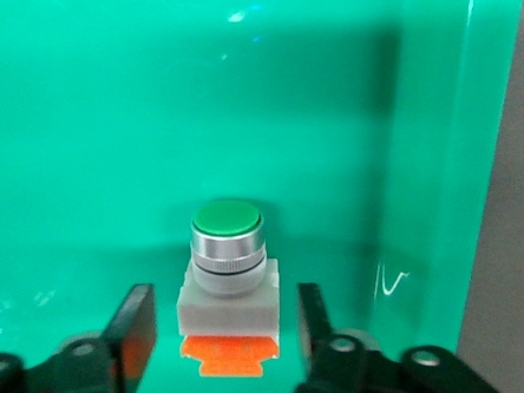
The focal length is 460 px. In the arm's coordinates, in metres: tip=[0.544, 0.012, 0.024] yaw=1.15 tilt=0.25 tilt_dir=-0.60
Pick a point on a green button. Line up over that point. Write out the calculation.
Green button: pixel (227, 286)
Going straight down, the gripper lands at: (226, 327)
Gap right in the image ≈ 0.001 m
Gap up in the image ≈ 0.018 m
Image right, in the arm's axes = (cos(yaw), sin(yaw)) = (cos(1.15), sin(1.15)) = (0.408, 0.913)
Image up, in the arm's axes = (-sin(yaw), cos(yaw)) = (-0.913, 0.408)
Move = gap right × image right + gap up × image up = 0.001 × (0.408, 0.913) + 0.018 × (-0.913, 0.408) = (-0.016, 0.008) m
New position = tip + move = (0.544, 0.012) + (-0.016, 0.008) = (0.528, 0.020) m
Distance to move = √((-0.016)² + 0.008²) = 0.018 m
Lined up before the move (within 0.02 m)? 0.018 < 0.02, so yes
